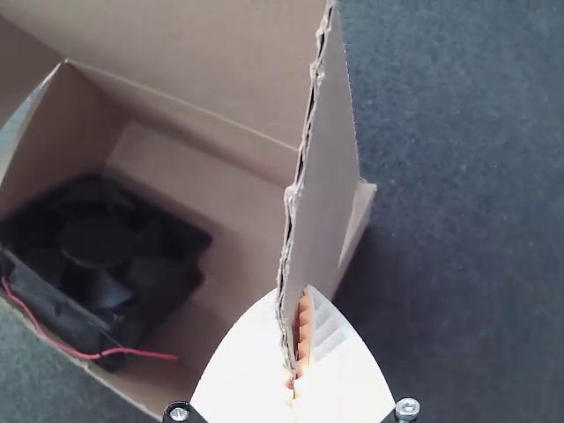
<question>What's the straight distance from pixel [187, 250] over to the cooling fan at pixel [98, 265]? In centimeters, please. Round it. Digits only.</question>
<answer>6</answer>
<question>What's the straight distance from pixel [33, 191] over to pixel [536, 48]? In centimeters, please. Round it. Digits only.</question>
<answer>35</answer>
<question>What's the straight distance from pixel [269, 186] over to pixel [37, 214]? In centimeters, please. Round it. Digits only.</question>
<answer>14</answer>
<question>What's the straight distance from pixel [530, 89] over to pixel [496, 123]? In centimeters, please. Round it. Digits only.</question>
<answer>4</answer>
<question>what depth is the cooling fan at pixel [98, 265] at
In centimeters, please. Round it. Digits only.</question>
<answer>22</answer>
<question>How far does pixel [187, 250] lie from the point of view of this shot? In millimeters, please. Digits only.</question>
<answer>263</answer>
